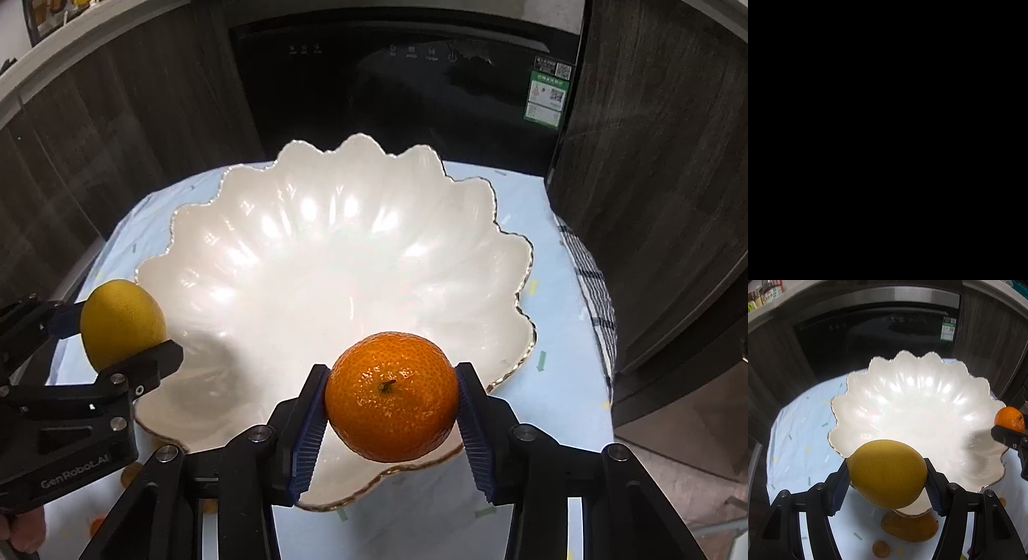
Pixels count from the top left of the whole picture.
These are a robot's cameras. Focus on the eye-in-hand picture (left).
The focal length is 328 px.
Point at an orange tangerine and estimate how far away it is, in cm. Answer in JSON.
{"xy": [393, 397], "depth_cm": 9.1}
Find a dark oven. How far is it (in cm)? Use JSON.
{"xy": [409, 67], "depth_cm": 35.3}
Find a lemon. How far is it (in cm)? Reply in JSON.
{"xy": [122, 324], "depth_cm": 11.7}
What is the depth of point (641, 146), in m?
0.262
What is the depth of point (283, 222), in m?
0.281
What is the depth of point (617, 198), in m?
0.331
